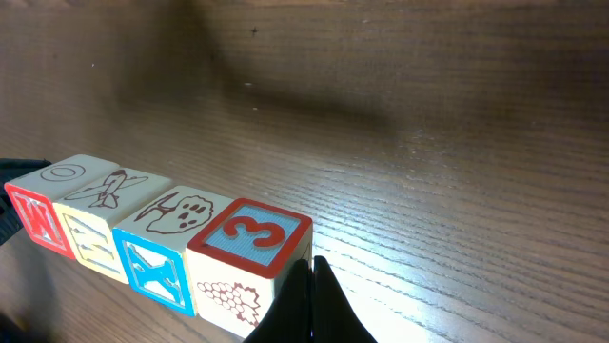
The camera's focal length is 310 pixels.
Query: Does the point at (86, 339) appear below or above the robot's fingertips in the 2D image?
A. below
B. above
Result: A
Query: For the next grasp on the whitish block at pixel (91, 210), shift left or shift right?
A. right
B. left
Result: B
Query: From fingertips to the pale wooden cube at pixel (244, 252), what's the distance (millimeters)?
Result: 20 millimeters
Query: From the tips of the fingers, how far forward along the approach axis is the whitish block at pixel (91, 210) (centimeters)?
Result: 2.3 centimeters
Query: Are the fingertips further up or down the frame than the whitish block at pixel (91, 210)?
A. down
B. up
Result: A
